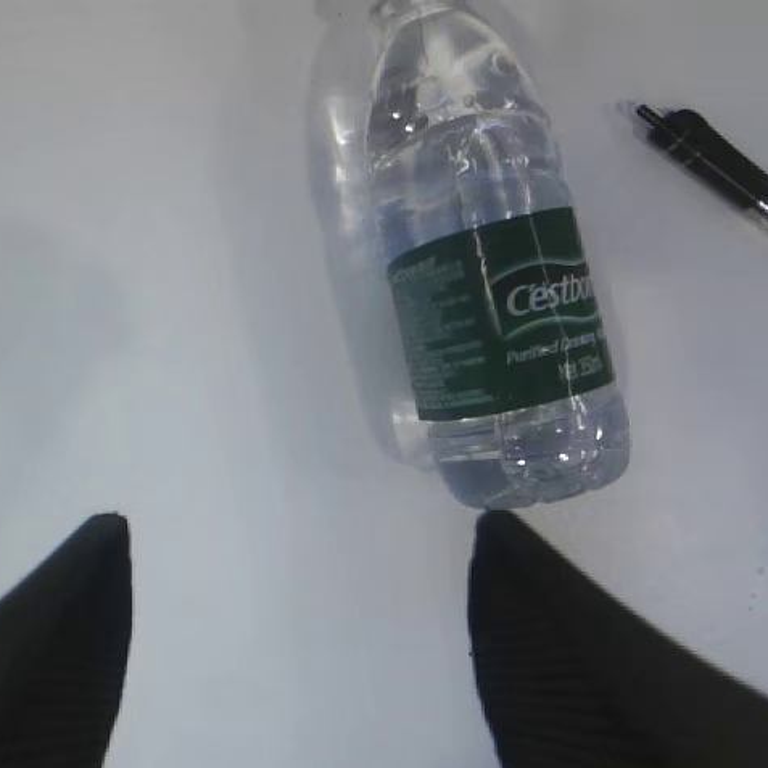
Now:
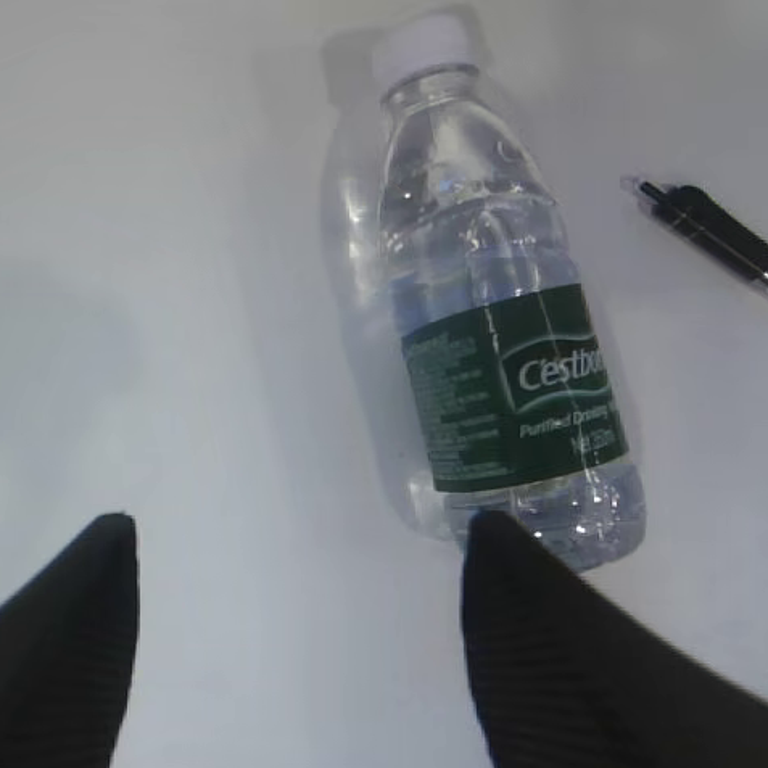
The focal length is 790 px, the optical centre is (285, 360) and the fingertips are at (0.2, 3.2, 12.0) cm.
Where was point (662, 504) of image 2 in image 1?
[645, 434]
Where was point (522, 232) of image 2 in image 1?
[514, 152]
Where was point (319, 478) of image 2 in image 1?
[301, 409]
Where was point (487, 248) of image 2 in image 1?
[477, 169]
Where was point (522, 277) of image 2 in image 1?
[513, 199]
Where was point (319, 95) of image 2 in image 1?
[307, 9]
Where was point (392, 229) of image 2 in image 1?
[379, 150]
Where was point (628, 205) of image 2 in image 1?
[624, 130]
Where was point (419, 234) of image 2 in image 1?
[408, 153]
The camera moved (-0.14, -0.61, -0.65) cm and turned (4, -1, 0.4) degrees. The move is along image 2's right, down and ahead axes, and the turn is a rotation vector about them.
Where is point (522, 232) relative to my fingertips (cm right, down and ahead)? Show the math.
In image 1: (514, 152)
Lens distortion: small
With the camera's turn undone = (514, 152) rotated by (-4, 1, -0.4) degrees = (524, 207)
Parallax in y = 207 − 232 = -25 px
Pixels from centre = 207 − 360 = -153 px
Depth = (focal length × move down − pixels from centre × move ahead) ÷ parallax = (790 × (-0.61) − (-153) × (-0.65)) ÷ (-25) = (-481.9 − 99.45) ÷ (-25) = -581.35 ÷ (-25) = 23.3 cm
Right of the camera = (x − centre x) × depth ÷ focal length = (522 − 285) × 23.3 ÷ 790 = 7.0 cm
Down from the camera = (y − centre y) × depth ÷ focal length = (232 − 360) × 23.3 ÷ 790 = -3.8 cm
Offset = (right, down, depth) − fingertips = (7.0, -3.8, 23.3) − (0.2, 3.2, 12.0) = (6.8, -7.0, 11.3) cm
Between the fingers? no
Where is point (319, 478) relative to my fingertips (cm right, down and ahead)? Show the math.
In image 1: (301, 409)
Lens distortion: small, but the point shifts too little to triangulate reliably
Estimated depth ≈ 28.9 cm
Right of the camera = (x − centre x) × depth ÷ focal length = (319 − 285) × 28.9 ÷ 790 = 1.2 cm
Down from the camera = (y − centre y) × depth ÷ focal length = (478 − 360) × 28.9 ÷ 790 = 4.3 cm
Offset = (right, down, depth) − fingertips = (1.2, 4.3, 28.9) − (0.2, 3.2, 12.0) = (1.0, 1.1, 16.9) cm
Between the fingers? no
